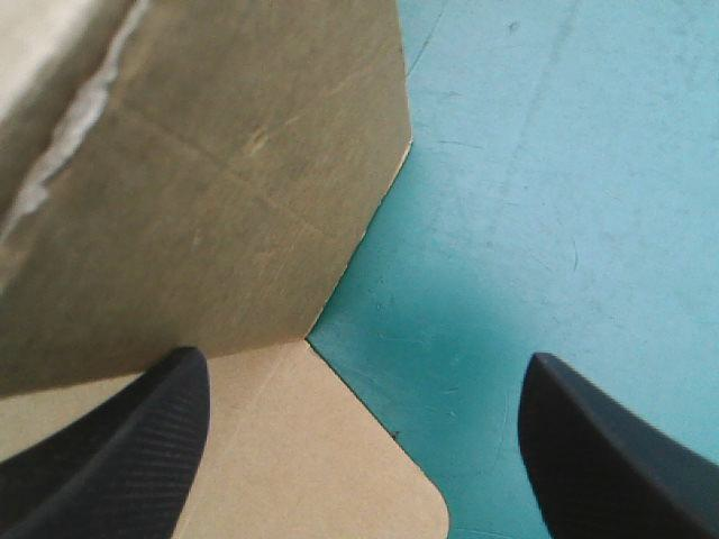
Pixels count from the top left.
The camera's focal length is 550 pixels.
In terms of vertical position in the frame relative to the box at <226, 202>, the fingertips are further down.
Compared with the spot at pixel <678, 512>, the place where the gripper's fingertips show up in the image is higher.
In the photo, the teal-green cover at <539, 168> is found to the right of the gripper.
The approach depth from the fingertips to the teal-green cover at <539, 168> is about 0.13 m.
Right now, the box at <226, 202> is 0.05 m from the gripper tips.
